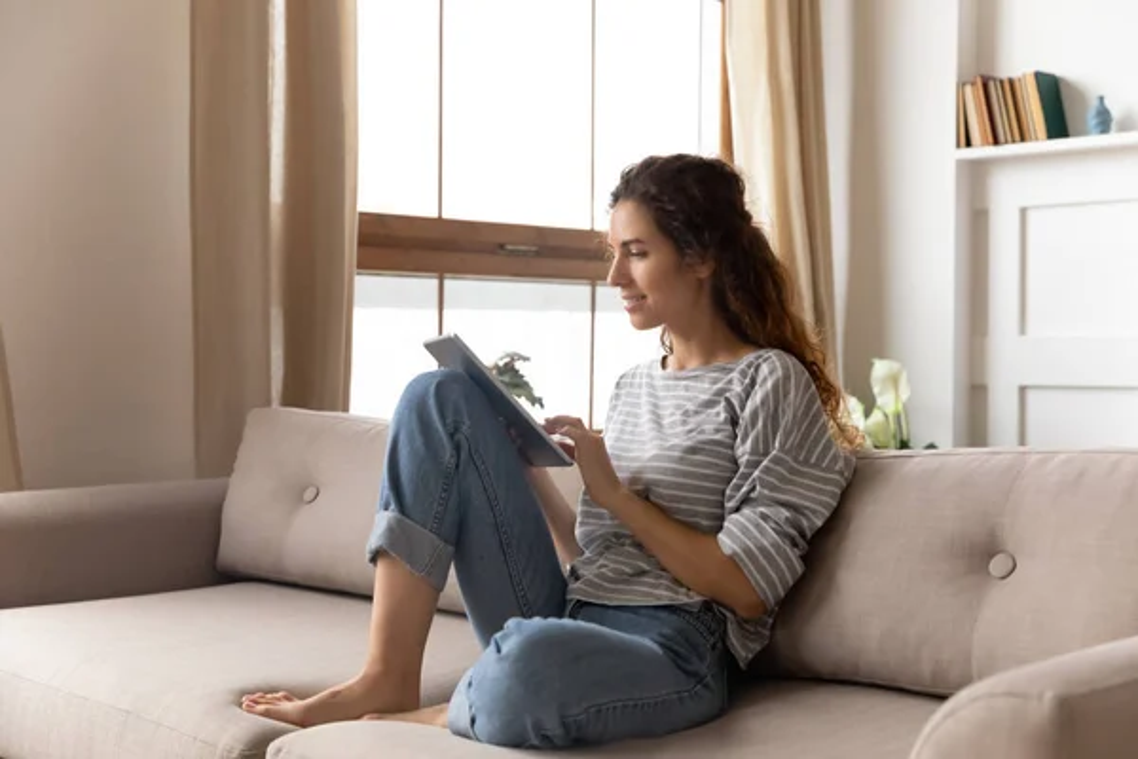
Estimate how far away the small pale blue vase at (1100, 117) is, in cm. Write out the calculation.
Edge pixels: (1100, 94), (1100, 134)
Physical size ≈ 10.7 cm
Size in the image = 134 - 94 = 40 px
Focal length ≈ 1560 px
Depth = focal length · physical size / size in the image = 1560 · 10.7 / 40 = 417.3 cm
